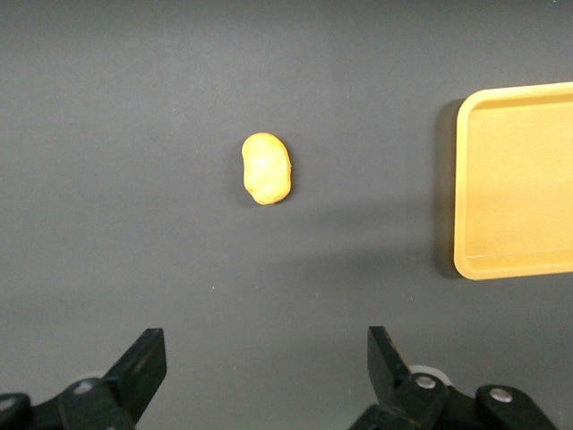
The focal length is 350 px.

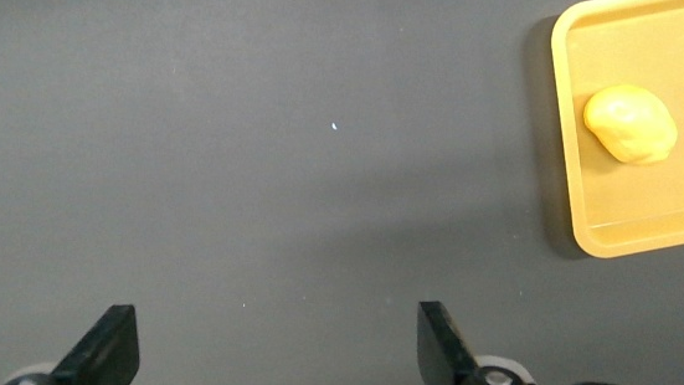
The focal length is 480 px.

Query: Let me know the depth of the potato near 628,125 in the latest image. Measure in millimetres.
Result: 460mm.
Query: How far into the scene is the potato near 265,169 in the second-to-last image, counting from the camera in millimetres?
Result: 439mm.
